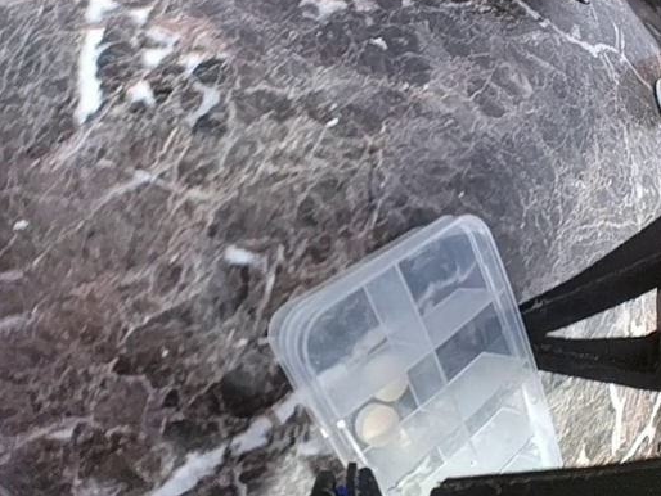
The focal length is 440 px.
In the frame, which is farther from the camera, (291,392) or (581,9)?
(581,9)

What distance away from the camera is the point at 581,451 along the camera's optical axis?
0.171 m

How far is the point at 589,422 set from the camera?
0.571 ft

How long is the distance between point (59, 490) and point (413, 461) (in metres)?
0.098

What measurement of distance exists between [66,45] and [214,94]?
0.042m

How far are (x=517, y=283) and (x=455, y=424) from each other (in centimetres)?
5.8

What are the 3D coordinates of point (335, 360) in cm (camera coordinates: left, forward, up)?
(-0.1, 11.3, -2.9)

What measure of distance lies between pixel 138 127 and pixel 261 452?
0.288 feet

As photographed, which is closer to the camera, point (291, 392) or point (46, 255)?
point (46, 255)

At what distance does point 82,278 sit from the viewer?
0.090m

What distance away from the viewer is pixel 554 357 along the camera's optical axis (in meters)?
0.132

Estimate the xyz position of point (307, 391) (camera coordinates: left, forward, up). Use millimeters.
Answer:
(6, 110, -37)

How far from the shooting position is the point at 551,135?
0.556ft

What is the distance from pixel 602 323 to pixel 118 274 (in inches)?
7.87

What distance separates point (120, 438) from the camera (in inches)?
3.57

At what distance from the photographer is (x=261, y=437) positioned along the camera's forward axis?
0.349 feet

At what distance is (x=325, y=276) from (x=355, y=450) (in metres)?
0.049

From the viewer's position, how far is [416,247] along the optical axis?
124mm

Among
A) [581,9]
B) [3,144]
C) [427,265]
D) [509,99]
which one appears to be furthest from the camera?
[581,9]

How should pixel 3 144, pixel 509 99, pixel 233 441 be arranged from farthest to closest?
1. pixel 509 99
2. pixel 233 441
3. pixel 3 144

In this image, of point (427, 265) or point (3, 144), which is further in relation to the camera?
point (427, 265)

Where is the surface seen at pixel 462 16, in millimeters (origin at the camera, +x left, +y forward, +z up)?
(-51, 151, 91)

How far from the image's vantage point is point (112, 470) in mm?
89
